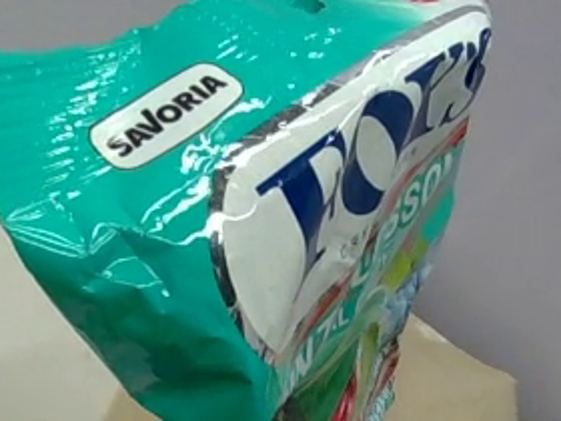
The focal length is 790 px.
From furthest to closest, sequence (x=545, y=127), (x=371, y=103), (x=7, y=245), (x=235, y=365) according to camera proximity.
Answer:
(x=545, y=127)
(x=7, y=245)
(x=371, y=103)
(x=235, y=365)

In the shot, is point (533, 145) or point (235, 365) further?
point (533, 145)

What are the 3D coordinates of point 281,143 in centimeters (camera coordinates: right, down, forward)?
(0.0, -0.9, 11.4)

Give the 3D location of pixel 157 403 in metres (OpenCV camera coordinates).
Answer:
(-0.017, 0.027, 0.108)

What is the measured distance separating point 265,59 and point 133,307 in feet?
0.15

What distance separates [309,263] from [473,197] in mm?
677

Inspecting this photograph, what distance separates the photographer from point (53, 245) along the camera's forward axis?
0.326 ft

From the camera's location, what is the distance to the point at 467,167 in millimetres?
771

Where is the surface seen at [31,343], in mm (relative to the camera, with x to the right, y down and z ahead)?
(-183, 98, 569)

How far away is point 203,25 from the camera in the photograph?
0.13 m

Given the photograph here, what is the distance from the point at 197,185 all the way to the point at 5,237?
56.2cm

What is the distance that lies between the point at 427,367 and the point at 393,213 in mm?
224

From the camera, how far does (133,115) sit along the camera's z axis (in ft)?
0.37

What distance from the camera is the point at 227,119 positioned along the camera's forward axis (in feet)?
0.38

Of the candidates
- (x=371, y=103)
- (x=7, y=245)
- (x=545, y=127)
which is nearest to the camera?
(x=371, y=103)

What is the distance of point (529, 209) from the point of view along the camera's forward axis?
29.16 inches

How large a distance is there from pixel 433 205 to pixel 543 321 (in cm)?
61.9

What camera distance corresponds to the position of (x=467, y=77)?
0.16 m

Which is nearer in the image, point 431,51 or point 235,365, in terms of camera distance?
point 235,365

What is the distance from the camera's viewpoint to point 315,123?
118 millimetres

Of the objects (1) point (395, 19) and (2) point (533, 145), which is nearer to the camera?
(1) point (395, 19)

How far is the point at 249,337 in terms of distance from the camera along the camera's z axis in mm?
106

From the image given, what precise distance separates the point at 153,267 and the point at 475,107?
68.9cm
